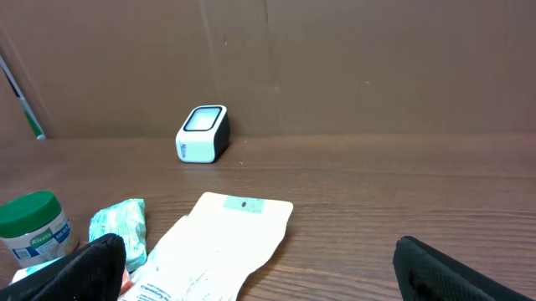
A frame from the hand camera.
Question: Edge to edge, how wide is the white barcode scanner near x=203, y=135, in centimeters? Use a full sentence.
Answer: The physical width of the white barcode scanner near x=203, y=135 comes out to 11.3 cm.

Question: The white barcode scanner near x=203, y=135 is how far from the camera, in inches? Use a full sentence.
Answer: From the viewpoint of this photo, the white barcode scanner near x=203, y=135 is 21.6 in away.

